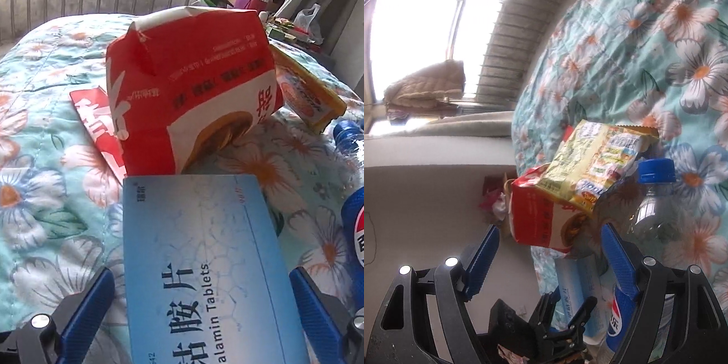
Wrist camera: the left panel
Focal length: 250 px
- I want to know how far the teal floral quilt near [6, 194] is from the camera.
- 12.8 cm
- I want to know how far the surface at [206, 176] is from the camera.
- 12.8 cm
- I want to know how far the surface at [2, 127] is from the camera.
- 16.4 cm
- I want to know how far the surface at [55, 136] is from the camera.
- 16.6 cm
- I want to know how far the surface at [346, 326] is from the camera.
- 6.2 cm
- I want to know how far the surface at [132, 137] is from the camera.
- 12.8 cm
